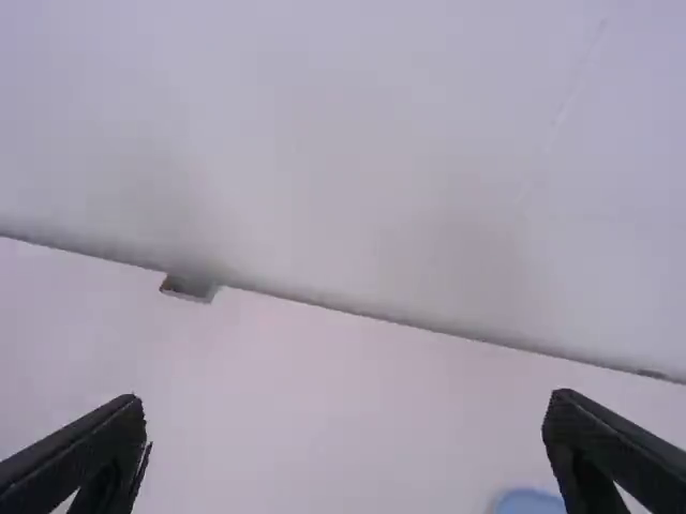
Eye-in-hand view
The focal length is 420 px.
- estimated depth of point [336, 93]: 34.6 cm
- range to point [591, 162]: 34.7 cm
- point [393, 42] camera range: 31.0 cm
- distant one of point [398, 45], point [33, 359]: Point [33, 359]
- point [183, 265] range from camera: 53.2 cm
- lens-to-point [55, 274] distance: 49.3 cm
- direct distance point [33, 359]–point [398, 45]: 45.1 cm
